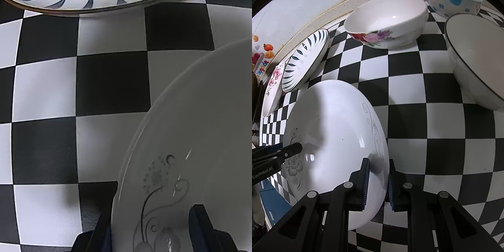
how far the spot at (224, 34) from the spot at (235, 131)
I need it in mm.

71 millimetres

Is the spot at (47, 201) less than 300 millimetres from the camera?

yes

What's the 3D distance the spot at (159, 35) to the spot at (95, 150)? I need it in mm.

84 millimetres

Depth of the spot at (159, 35) from the viewer? I need it in mm.

153 millimetres

Judging from the image, how far is the spot at (11, 179) from the spot at (128, 30)? I need it in mm.

125 millimetres

Camera distance of the spot at (235, 131)? I need it in mm.

126 millimetres

Depth reading at the spot at (128, 30)? I need it in mm.

155 millimetres

